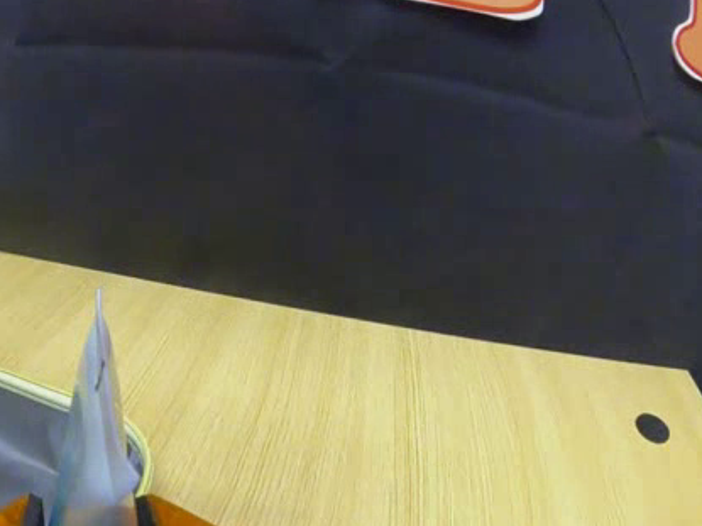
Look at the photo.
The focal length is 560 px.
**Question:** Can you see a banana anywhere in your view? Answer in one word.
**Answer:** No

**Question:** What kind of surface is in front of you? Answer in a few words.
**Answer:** a light wood-grain tabletop

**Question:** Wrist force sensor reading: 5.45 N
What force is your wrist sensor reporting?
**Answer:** My wrist force sensor reads 5.45 N.

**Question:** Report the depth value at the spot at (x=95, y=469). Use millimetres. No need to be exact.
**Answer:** 102 mm.

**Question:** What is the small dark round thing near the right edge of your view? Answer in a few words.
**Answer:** a black round spot or hole

